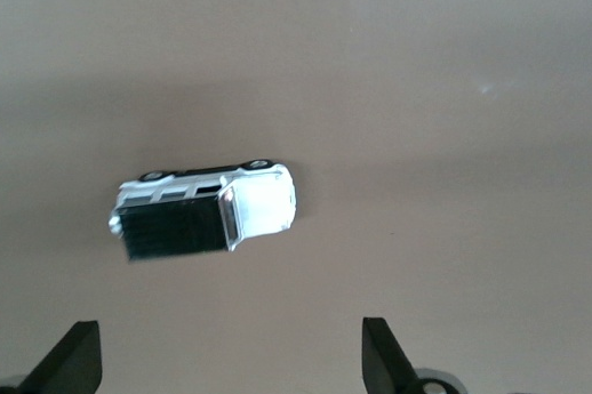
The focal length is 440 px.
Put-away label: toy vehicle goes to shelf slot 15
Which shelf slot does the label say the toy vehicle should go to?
The label says it should go to shelf slot 15.
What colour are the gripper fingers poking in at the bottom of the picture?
The gripper fingers are black.
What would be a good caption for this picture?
A toy car waits alone on a bare surface in front of an open gripper.
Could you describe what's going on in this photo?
A small toy vehicle rests on a plain, smooth surface, seen from above. Two gripper fingers reach in from the bottom edge, and the rest of the surface looks mostly empty.
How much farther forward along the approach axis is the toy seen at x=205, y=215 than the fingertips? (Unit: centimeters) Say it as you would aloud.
Twelve centimetres
